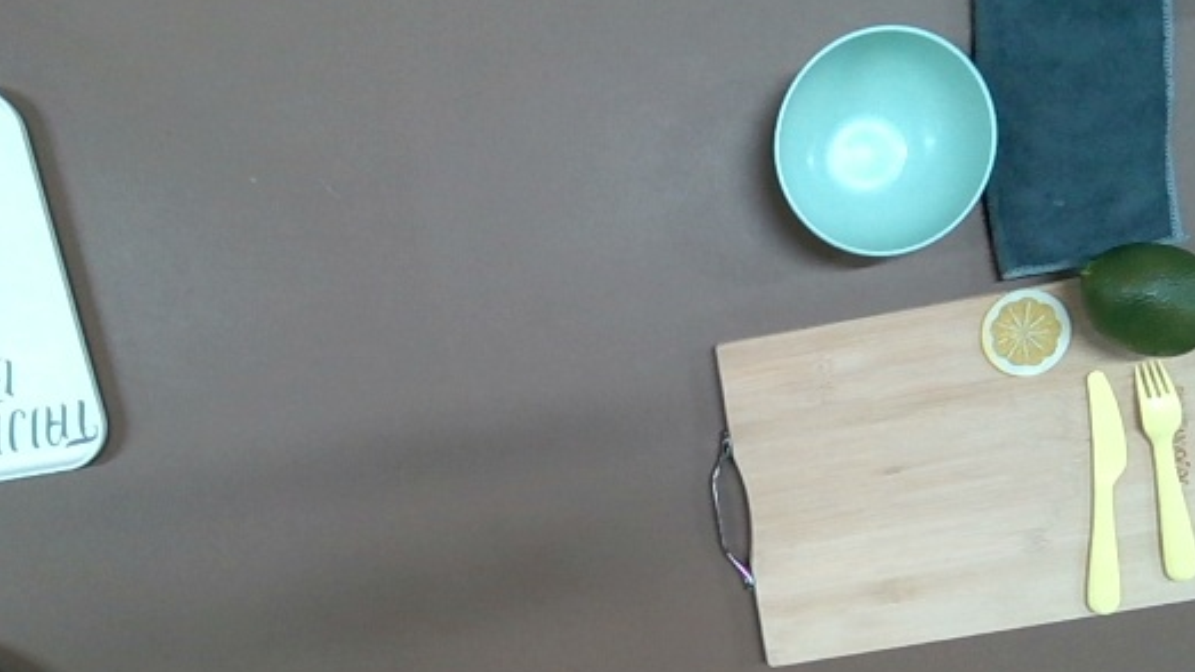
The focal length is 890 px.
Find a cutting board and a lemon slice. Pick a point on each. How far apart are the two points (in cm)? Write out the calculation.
Cutting board: pixel (917, 481), depth: about 61.1 cm
Lemon slice: pixel (1029, 323), depth: about 58.6 cm
Offset in the image plane: about 12.5 cm
Depth offset = 61.1 - 58.6 = 2.5 cm
Distance = sqrt(offset in the image plane^2 + depth offset^2) = sqrt(12.5^2 + 2.5^2) = 12.7 cm
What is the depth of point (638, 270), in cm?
60.0
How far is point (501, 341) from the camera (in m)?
0.611
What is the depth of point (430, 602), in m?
0.649
